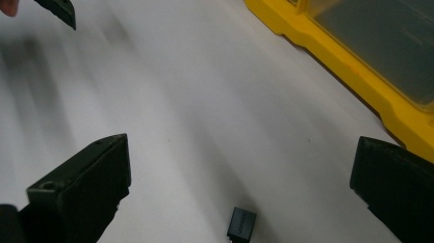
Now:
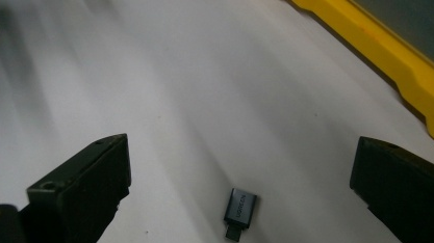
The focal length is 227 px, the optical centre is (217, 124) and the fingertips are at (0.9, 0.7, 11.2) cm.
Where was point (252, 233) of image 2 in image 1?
out of view
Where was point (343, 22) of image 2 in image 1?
[333, 60]
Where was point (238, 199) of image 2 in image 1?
[240, 217]
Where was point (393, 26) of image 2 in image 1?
[375, 66]
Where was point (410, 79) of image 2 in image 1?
[390, 112]
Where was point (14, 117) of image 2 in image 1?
[37, 133]
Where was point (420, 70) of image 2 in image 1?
[398, 104]
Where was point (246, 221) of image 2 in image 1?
[246, 237]
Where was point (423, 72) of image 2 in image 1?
[400, 106]
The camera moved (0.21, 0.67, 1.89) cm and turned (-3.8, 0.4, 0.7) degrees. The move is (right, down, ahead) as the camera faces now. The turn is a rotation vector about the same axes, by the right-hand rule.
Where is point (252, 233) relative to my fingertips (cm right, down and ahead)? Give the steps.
In image 1: out of view, so can't triangulate
Depth ≈ 12.6 cm
Right of the camera = (x - centre x) * depth / focal length = (252 - 217) * 12.6 / 227 = 1.9 cm
Down from the camera = (y - centre y) * depth / focal length = (233 - 124) * 12.6 / 227 = 6.1 cm
Offset = (right, down, depth) - fingertips = (1.9, 6.1, 12.6) - (0.9, 0.7, 11.2) = (1.0, 5.4, 1.4) cm
If I closed now, would that point be between the fingertips? no
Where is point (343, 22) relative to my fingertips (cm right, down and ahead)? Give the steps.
In image 1: (333, 60)
Lens distortion: small, but there's too little parallax to triangulate reliably
Depth ≈ 14.8 cm
Right of the camera ≈ 8.4 cm
Down from the camera ≈ -6.7 cm
Offset = (right, down, depth) - fingertips = (8.4, -6.7, 14.8) - (0.9, 0.7, 11.2) = (7.5, -7.4, 3.6) cm
If I closed now, would that point be between the fingertips? no
